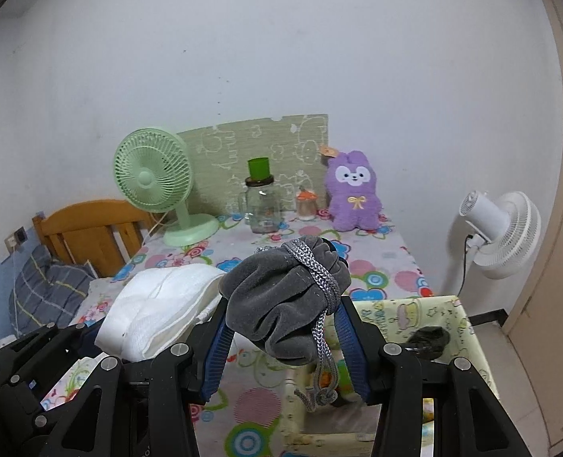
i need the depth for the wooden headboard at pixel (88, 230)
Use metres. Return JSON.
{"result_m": 0.818}
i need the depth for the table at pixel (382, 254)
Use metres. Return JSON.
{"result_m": 0.492}
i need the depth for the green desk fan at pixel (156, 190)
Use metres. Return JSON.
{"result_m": 0.510}
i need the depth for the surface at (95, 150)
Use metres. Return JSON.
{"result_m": 0.689}
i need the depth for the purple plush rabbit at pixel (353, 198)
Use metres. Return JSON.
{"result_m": 0.577}
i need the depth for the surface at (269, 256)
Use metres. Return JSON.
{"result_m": 0.104}
